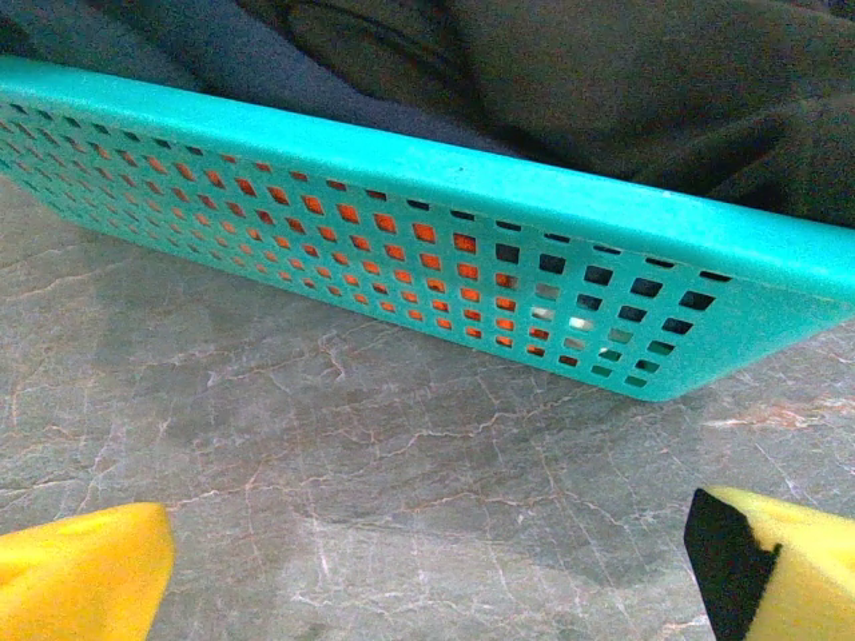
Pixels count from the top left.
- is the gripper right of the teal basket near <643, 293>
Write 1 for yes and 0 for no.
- 0
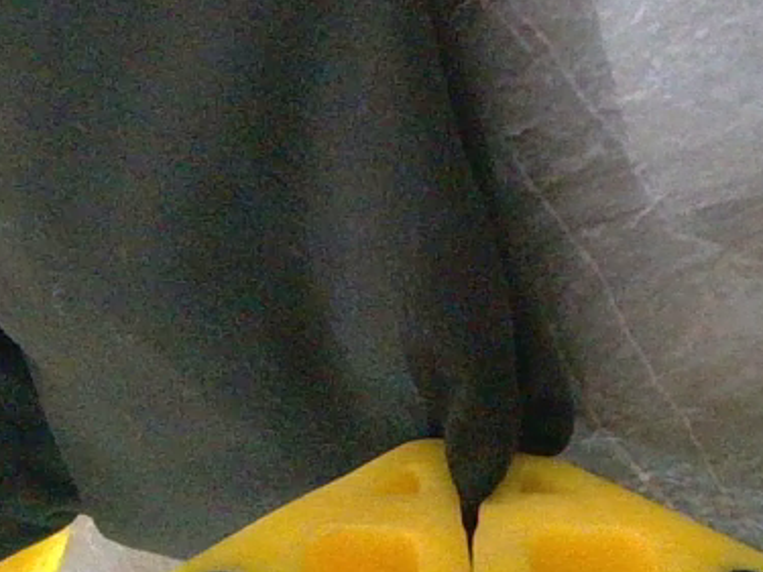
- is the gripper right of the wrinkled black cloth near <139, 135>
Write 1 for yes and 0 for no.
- 1
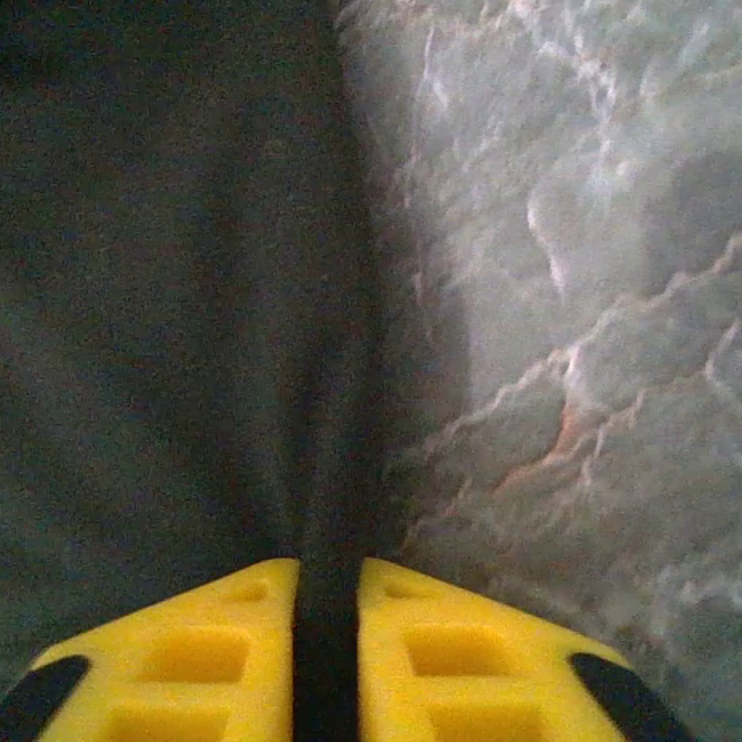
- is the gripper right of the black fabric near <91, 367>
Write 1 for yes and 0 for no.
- 1
